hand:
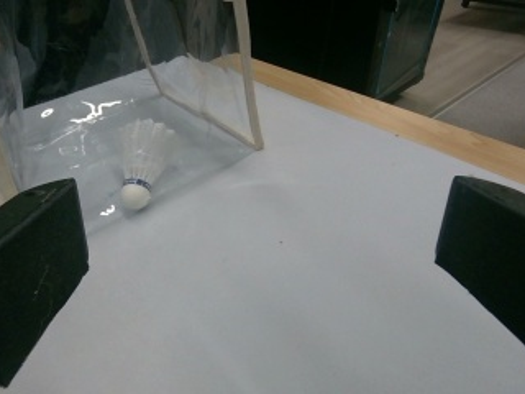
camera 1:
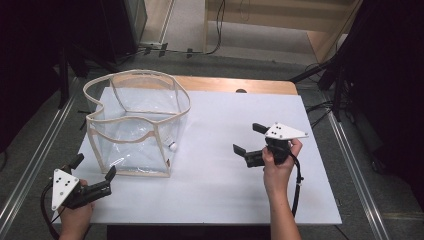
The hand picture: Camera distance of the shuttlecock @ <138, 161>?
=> 33 cm
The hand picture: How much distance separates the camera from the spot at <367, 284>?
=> 26 cm
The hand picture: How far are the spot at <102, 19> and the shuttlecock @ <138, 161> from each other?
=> 21 cm
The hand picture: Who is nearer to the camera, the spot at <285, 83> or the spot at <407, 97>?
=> the spot at <285, 83>
